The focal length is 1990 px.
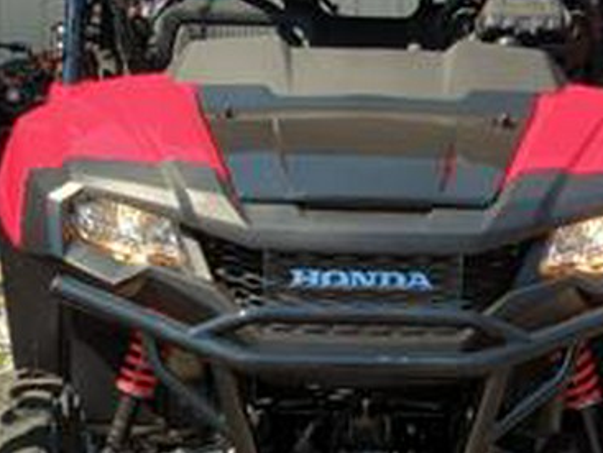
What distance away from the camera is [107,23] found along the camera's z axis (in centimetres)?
482

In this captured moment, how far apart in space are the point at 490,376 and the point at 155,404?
0.80 metres

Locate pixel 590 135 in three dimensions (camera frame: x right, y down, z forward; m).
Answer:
(0.57, -0.18, 3.91)

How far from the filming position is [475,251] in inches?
143

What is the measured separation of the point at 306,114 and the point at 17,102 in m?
7.70

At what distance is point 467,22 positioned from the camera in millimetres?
4748

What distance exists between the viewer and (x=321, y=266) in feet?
11.9

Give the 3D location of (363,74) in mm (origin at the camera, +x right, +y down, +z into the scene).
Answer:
(130, -316, 4136)

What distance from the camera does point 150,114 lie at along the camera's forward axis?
3.98 metres

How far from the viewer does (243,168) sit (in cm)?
376

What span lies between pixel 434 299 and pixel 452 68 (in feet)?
2.38

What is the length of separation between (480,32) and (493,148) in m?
0.86

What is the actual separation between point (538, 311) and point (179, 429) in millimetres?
845

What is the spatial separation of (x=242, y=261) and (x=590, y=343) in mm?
803

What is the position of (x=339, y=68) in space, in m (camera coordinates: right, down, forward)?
(0.08, -0.33, 4.17)

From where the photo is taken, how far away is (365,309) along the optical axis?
142 inches

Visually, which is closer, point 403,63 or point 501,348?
point 501,348

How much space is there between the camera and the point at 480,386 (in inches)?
144

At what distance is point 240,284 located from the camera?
12.1ft
